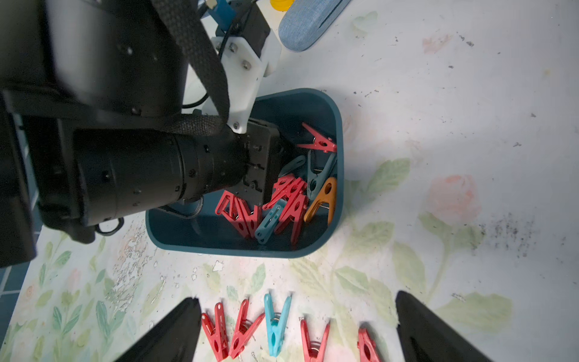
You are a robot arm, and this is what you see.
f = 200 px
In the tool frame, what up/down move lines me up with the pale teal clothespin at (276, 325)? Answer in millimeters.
down 139 mm
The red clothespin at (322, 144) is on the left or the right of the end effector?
right
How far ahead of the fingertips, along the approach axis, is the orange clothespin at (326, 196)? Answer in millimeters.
138 mm
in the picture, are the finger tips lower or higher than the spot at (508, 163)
lower
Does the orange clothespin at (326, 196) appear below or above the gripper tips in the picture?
above
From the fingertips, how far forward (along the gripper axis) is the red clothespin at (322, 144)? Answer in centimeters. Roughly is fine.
19 cm
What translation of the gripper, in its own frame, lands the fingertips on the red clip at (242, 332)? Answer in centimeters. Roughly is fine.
left 6 cm, down 15 cm, forward 8 cm
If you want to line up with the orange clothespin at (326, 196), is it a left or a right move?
right
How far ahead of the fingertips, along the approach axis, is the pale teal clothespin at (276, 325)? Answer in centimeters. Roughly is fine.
8 cm
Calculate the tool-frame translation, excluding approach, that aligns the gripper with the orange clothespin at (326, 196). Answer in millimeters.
right 37 mm, down 23 mm
